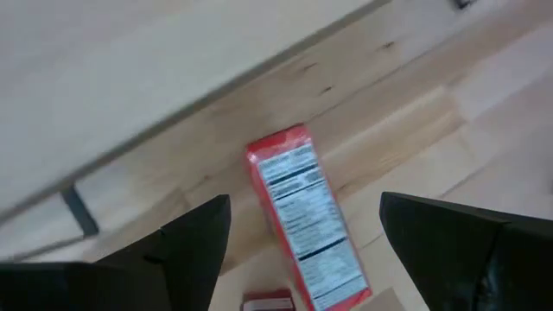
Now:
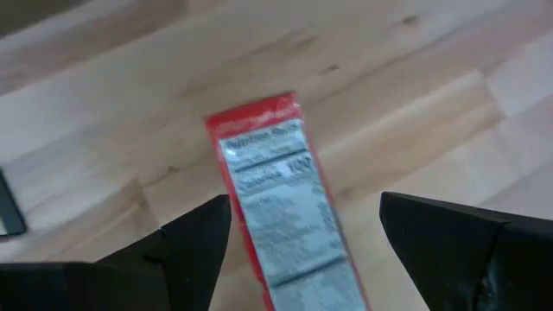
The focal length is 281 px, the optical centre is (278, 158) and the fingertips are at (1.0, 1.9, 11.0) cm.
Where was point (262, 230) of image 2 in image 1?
[289, 222]
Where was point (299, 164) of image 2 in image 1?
[313, 175]
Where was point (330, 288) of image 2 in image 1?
[337, 258]
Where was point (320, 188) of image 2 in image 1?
[328, 191]
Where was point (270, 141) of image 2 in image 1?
[291, 161]
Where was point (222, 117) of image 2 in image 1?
[257, 145]
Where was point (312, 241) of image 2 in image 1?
[324, 228]
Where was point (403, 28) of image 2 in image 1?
[383, 53]
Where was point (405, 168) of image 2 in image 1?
[387, 166]
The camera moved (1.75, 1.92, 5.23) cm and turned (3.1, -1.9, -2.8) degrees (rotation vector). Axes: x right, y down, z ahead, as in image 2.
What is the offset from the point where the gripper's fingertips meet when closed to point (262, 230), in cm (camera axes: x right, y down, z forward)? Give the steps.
Same point in image 1: (289, 222)
Lens distortion: small
Without the rotation = (289, 222) rotated by (-3.1, 1.9, 2.8) degrees = (295, 239)
Parallax in x = 295 - 262 = 33 px
Pixels from centre = 295 - 278 = 17 px
Depth = (focal length * move right - pixels from centre * move ahead) / parallax = (281 * 1.75 - 17 * 5.23) / 33 = (491.75 - 88.91) / 33 = 402.84 / 33 = 12.2 cm
Right of the camera = (x - centre x) * depth / focal length = (262 - 278) * 12.2 / 281 = -0.7 cm
Down from the camera = (y - centre y) * depth / focal length = (230 - 158) * 12.2 / 281 = 3.1 cm
From the fingertips = (right, down, depth) - fingertips = (-0.7, 3.1, 12.2) - (1.0, 1.9, 11.0) = (-1.7, 1.2, 1.2) cm
If I closed now, would that point be between the fingertips? maybe
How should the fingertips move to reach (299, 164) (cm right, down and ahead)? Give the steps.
Same point in image 1: (313, 175)
Lens distortion: small
Without the rotation = (313, 175) rotated by (-3.1, 1.9, 2.8) degrees = (321, 192)
Parallax in y = 192 - 164 = 28 px
Pixels from centre = 192 - 158 = 34 px
Depth = (focal length * move down - pixels from centre * move ahead) / parallax = (281 * 1.92 - 34 * 5.23) / 28 = (539.52 - 177.82) / 28 = 361.7 / 28 = 12.9 cm
Right of the camera = (x - centre x) * depth / focal length = (299 - 278) * 12.9 / 281 = 1.0 cm
Down from the camera = (y - centre y) * depth / focal length = (164 - 158) * 12.9 / 281 = 0.3 cm
From the fingertips = (right, down, depth) - fingertips = (1.0, 0.3, 12.9) - (1.0, 1.9, 11.0) = (0.0, -1.6, 1.9) cm
If I closed now, would that point be between the fingertips? no
